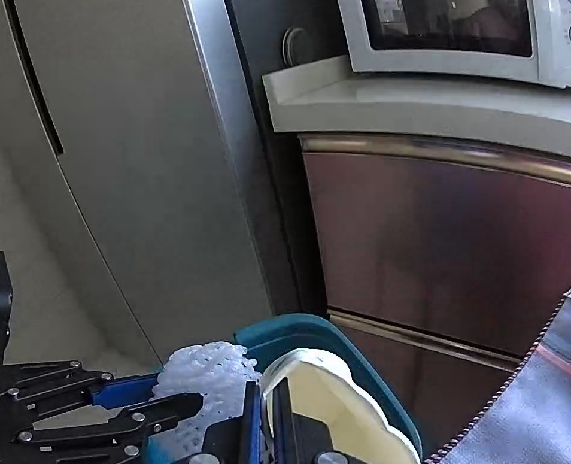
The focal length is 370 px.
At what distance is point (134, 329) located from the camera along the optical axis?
1.020 m

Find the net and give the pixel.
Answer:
[206, 373]

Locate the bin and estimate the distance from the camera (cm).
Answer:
(308, 331), 30.0 cm

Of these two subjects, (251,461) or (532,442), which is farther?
(532,442)

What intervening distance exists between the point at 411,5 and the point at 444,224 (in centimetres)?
36.2

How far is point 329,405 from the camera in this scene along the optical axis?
4.88 inches

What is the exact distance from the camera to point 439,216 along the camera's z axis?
17.59 inches

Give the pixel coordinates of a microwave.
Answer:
(458, 8)

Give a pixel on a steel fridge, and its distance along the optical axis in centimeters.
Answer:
(117, 127), 54.9 centimeters

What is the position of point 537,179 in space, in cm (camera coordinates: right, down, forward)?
(28.6, -7.3, 34.5)

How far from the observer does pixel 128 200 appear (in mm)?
648

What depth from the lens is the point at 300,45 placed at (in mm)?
550

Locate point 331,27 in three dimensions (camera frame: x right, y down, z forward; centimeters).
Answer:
(9.1, -39.8, 62.6)

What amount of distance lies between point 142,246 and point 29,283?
0.709 metres

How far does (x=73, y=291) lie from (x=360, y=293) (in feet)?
3.618

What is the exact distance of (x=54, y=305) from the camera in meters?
1.142

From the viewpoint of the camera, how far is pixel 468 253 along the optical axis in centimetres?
44.6

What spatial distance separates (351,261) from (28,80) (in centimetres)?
77.4

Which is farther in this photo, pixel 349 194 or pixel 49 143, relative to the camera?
pixel 49 143

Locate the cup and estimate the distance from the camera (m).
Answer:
(350, 421), 0.123 m

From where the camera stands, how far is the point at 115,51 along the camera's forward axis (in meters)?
0.457

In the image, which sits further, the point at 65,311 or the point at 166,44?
the point at 65,311
